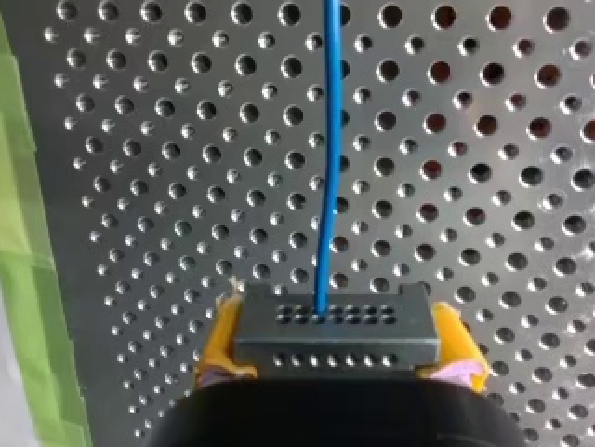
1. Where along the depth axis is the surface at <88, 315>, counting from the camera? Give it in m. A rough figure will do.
0.33 m.
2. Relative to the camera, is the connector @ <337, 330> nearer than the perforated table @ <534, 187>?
Yes.
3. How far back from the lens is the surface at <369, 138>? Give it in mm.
239 mm.
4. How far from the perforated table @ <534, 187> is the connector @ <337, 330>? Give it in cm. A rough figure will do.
16 cm.
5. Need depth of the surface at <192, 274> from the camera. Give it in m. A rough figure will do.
0.30 m.
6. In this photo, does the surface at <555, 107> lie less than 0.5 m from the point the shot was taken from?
Yes.
